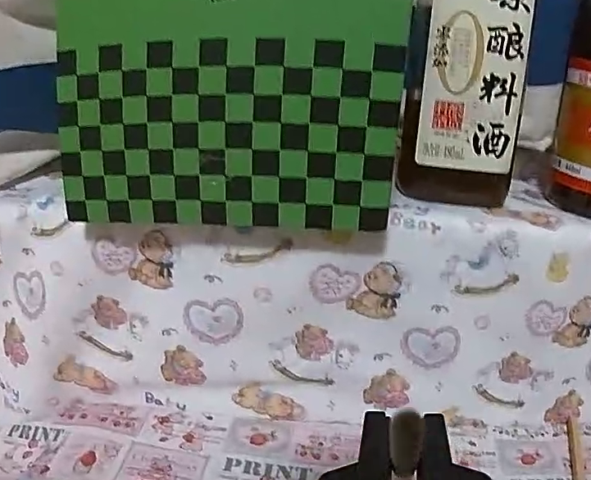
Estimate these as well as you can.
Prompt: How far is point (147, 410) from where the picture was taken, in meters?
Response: 0.321 meters

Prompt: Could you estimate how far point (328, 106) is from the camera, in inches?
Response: 8.8 inches

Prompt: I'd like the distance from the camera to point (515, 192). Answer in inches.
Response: 12.6 inches

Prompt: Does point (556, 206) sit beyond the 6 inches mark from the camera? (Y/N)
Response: Y

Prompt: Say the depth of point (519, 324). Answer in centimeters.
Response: 28.1 centimeters

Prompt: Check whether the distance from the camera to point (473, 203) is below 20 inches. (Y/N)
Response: Y

